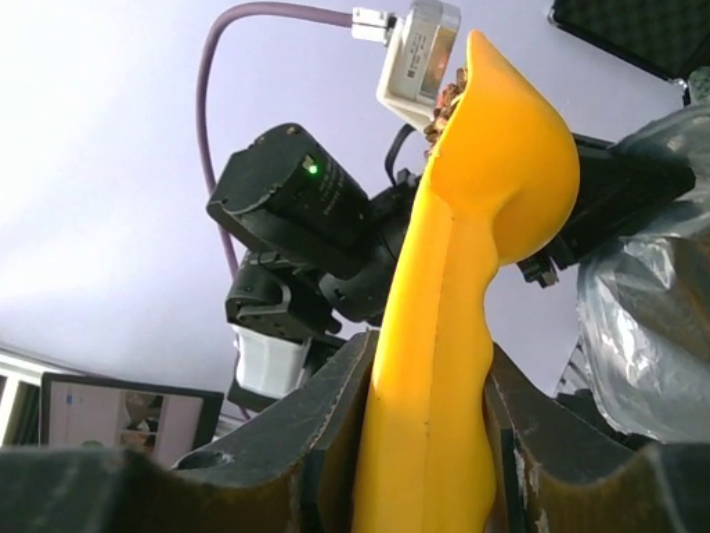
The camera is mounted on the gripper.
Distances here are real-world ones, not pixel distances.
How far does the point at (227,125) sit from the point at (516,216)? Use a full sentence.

The point at (516,216) and the point at (227,125) are 27.4 in apart.

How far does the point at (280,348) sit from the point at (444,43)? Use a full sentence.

The point at (444,43) and the point at (280,348) are 10.0 in apart.

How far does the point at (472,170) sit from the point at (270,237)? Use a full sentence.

The point at (270,237) and the point at (472,170) are 6.5 in apart.

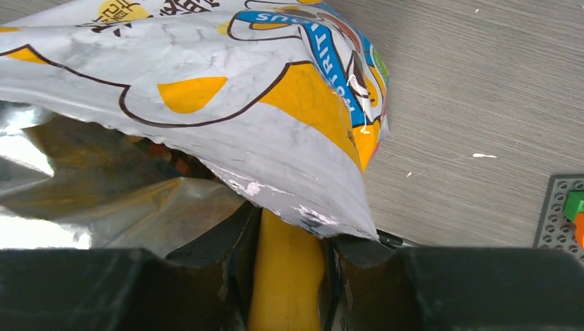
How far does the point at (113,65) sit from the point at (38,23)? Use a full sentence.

The point at (38,23) and the point at (113,65) are 2.7 in apart.

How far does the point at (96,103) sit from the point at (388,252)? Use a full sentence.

The point at (388,252) and the point at (96,103) are 3.8 in apart.

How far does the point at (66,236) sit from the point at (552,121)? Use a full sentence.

The point at (552,121) and the point at (66,236) are 18.3 in apart.

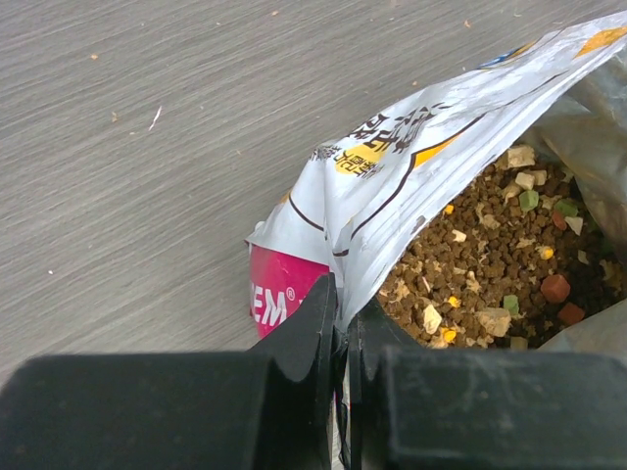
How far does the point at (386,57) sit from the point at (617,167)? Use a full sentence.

The point at (617,167) and the point at (386,57) are 10.5 in apart.

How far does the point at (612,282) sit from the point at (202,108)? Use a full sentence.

The point at (202,108) and the point at (612,282) are 14.7 in apart.

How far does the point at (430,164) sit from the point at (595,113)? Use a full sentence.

The point at (595,113) and the point at (430,164) are 5.9 in apart.

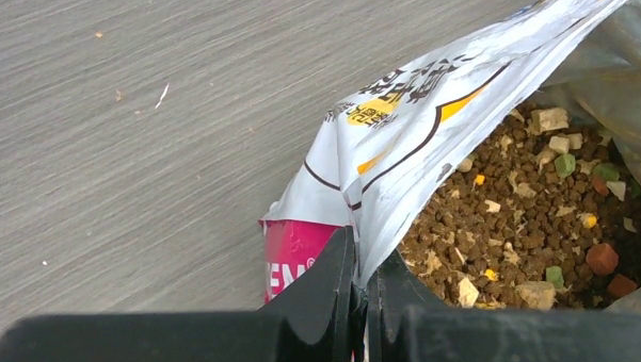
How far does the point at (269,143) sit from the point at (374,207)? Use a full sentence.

The point at (374,207) and the point at (269,143) are 11.6 in apart.

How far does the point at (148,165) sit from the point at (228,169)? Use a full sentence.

The point at (228,169) and the point at (148,165) are 2.5 in apart.

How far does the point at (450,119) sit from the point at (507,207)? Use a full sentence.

The point at (507,207) and the point at (450,119) are 8.4 in apart.

